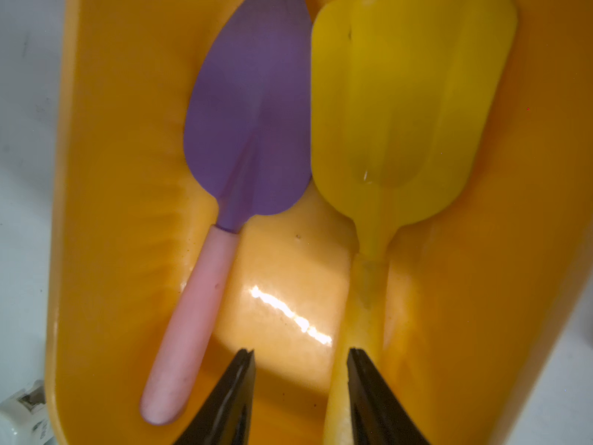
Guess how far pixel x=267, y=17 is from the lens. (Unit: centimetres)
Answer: 11.8
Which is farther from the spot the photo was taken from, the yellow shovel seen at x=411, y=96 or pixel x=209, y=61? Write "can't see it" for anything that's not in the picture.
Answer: pixel x=209, y=61
